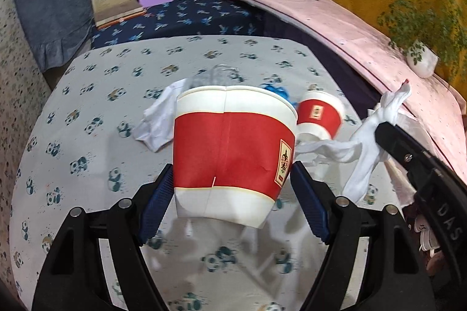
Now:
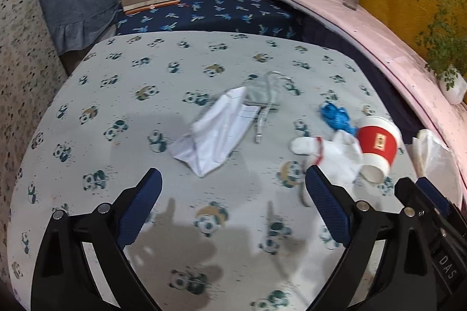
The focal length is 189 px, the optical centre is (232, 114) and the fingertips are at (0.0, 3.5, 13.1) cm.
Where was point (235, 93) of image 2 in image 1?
[178, 84]
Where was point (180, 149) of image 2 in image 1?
[140, 133]
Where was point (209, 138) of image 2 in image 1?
[160, 121]
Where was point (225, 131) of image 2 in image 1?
[171, 114]
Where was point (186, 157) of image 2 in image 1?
[144, 137]
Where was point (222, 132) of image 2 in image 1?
[169, 115]
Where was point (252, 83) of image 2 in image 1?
[198, 76]
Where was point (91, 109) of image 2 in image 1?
[73, 112]
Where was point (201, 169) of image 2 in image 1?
[155, 145]
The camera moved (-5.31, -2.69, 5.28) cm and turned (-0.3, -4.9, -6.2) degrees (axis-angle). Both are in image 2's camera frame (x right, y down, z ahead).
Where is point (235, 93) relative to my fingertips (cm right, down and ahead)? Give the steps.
In image 1: (178, 84)
Lens distortion: too large to triangulate
Depth by eye ≈ 21.2 cm
Right of the camera = (x − centre x) × depth / focal length = (235 − 232) × 21.2 / 189 = 0.3 cm
Down from the camera = (y − centre y) × depth / focal length = (93 − 114) × 21.2 / 189 = -2.4 cm
From the fingertips = (right, down, depth) − fingertips = (0.3, -2.4, 21.2) − (0.0, 3.5, 13.1) = (0.3, -5.9, 8.1) cm
Would closing now pinch that exact spot? no
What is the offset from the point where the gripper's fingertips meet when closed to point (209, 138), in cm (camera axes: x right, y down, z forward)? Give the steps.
In image 1: (160, 121)
Lens distortion: too large to triangulate
Depth by eye ≈ 19.7 cm
Right of the camera = (x − centre x) × depth / focal length = (209 − 232) × 19.7 / 189 = -2.4 cm
Down from the camera = (y − centre y) × depth / focal length = (138 − 114) × 19.7 / 189 = 2.5 cm
From the fingertips = (right, down, depth) − fingertips = (-2.4, 2.5, 19.7) − (0.0, 3.5, 13.1) = (-2.4, -1.0, 6.6) cm
Would closing now pinch that exact spot? no
